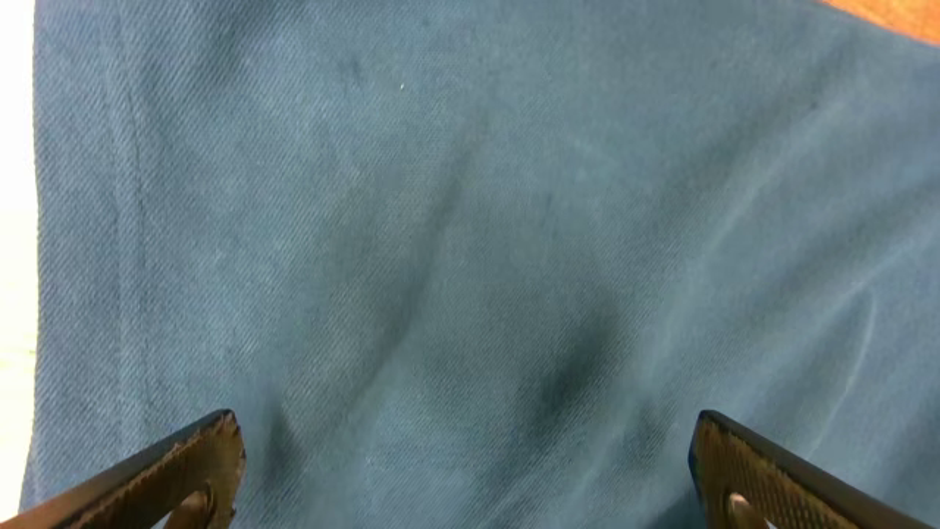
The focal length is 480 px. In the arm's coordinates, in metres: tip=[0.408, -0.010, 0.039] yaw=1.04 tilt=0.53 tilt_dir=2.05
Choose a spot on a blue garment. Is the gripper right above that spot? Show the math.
Blue garment: at (464, 234)
Where the gripper would land: (415, 373)
Gap right in the image ≈ 0.014 m
Gap up in the image ≈ 0.043 m
Image right, in the arm's axes = (cos(yaw), sin(yaw)) = (cos(1.04), sin(1.04)) = (0.506, 0.862)
Image up, in the arm's axes = (-sin(yaw), cos(yaw)) = (-0.862, 0.506)
Move = gap right × image right + gap up × image up = 0.014 × (0.506, 0.862) + 0.043 × (-0.862, 0.506) = (-0.030, 0.034) m
Goal = tip + move = (0.408, -0.010) + (-0.030, 0.034) = (0.378, 0.024) m
Length of the move = √((-0.030)² + 0.034²) = 0.045 m
Lined up (within 0.02 m)? 0.045 ≥ 0.02, so no
